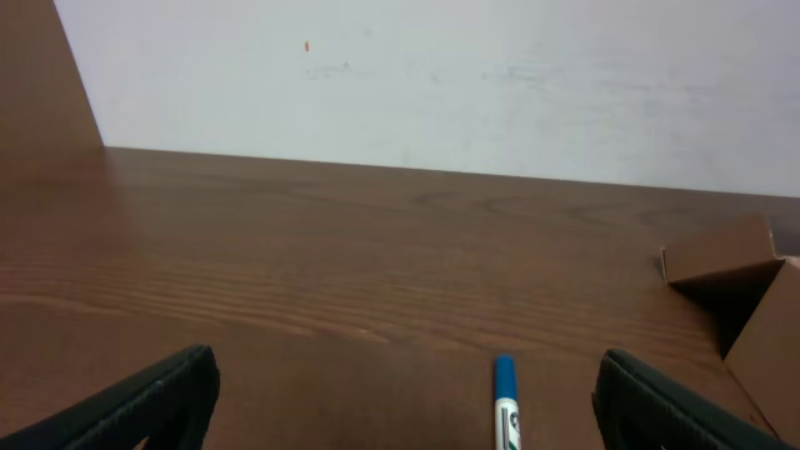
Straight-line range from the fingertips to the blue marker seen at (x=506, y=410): 19.6 centimeters.
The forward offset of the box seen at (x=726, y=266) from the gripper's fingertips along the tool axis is 20.5 centimeters.
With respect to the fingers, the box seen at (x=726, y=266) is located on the right.
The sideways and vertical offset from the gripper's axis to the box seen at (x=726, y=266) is 26.1 centimeters to the right and 10.0 centimeters down.
